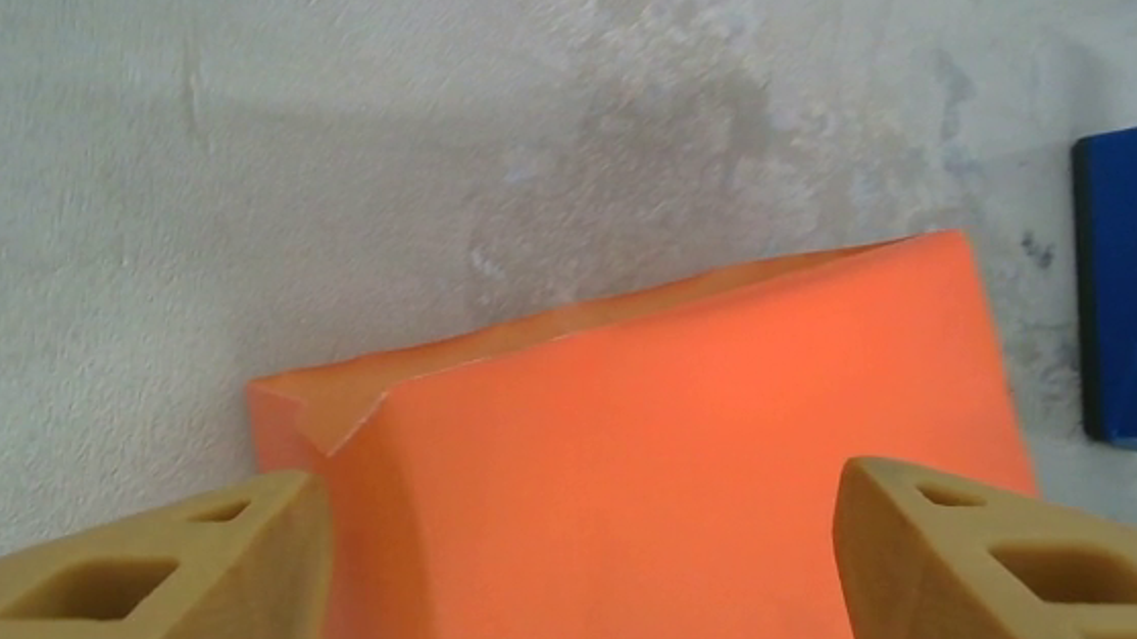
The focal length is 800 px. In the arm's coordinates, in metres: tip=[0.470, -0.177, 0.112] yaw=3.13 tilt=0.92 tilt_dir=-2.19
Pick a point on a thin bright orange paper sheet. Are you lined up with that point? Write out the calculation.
Thin bright orange paper sheet: pixel (584, 497)
Spot straight below the gripper: (471, 482)
Offset right in the picture: about 0.019 m
Offset up in the picture: about -0.003 m
Picture right, in the arm's axes = (cos(yaw), sin(yaw)) = (cos(3.13), sin(3.13)) = (-1.000, 0.012)
Picture up, in the arm's axes = (-sin(yaw), cos(yaw)) = (-0.012, -1.000)
Move = offset right * picture right + offset up * picture up = 0.019 * (-1.000, 0.012) + (-0.003) * (-0.012, -1.000) = (-0.019, 0.003) m
New position = tip + move = (0.470, -0.177) + (-0.019, 0.003) = (0.451, -0.174) m
Distance to move = sqrt((-0.019)^2 + 0.003^2) = 0.019 m
Lined up (within 0.02 m)? 0.019 < 0.02, so yes
